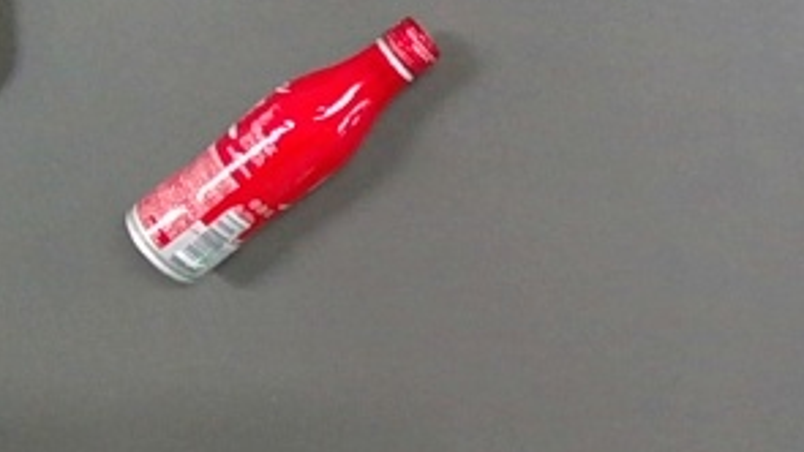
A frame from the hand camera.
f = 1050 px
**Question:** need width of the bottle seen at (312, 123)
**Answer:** 2.1 in.

